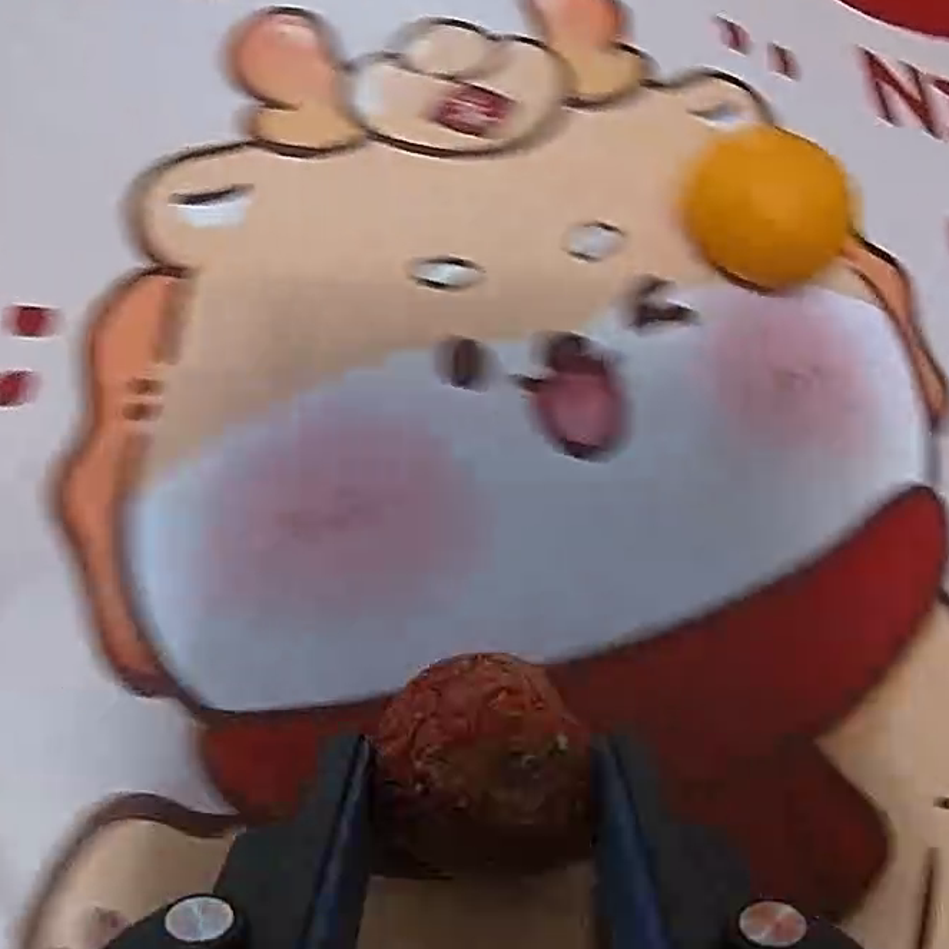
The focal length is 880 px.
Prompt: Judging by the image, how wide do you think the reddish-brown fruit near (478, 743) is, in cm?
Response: 2.7 centimetres

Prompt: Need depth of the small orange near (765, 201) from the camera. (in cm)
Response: 14.7 centimetres

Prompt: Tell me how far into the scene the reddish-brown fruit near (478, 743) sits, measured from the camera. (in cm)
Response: 11.0 centimetres

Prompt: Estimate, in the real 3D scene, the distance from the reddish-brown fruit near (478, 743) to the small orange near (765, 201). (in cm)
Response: 10.9 centimetres

